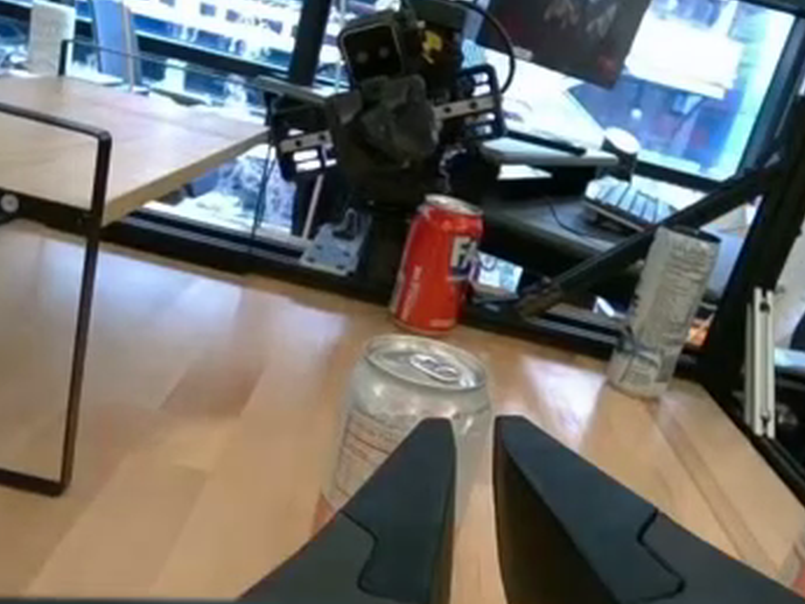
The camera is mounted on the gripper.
1. How far left or right of the fingertips is the silver can seen at (x=421, y=378) (mm)?
2 millimeters left
2. fingertips to the silver can seen at (x=421, y=378), forward component along the gripper's pointing direction only (mm)?
181 millimeters
